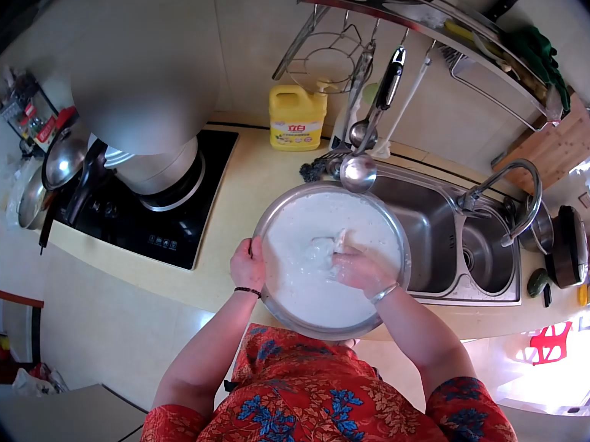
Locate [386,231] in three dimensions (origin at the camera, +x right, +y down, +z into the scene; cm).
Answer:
(20.9, 2.4, 50.9)

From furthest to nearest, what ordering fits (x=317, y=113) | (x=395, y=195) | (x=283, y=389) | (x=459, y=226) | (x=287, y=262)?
(x=395, y=195) → (x=459, y=226) → (x=317, y=113) → (x=287, y=262) → (x=283, y=389)

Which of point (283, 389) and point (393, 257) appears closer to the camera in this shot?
point (283, 389)

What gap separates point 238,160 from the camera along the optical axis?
0.674m

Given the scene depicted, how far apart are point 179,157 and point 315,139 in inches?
14.66

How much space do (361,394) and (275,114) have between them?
596 mm

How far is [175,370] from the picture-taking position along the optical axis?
0.832 feet

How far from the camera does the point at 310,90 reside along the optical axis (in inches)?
19.85

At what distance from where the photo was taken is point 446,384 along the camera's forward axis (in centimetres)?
20.6

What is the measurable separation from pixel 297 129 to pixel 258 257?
1.151 ft

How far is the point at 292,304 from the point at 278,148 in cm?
43.9

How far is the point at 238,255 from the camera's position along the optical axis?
1.428ft

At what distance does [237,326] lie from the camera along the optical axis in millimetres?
359

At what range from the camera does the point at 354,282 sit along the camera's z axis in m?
0.422

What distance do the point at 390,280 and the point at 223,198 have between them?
0.473m

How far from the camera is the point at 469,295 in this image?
564 millimetres

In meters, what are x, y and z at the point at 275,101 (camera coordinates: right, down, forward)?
(-0.048, -0.292, 0.520)

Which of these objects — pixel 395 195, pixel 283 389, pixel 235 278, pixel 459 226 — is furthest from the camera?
pixel 395 195

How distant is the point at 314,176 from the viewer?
2.067 feet

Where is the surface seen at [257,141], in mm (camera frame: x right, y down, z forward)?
(-115, -247, 692)

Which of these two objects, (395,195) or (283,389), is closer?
(283,389)

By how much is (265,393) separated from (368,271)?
270mm
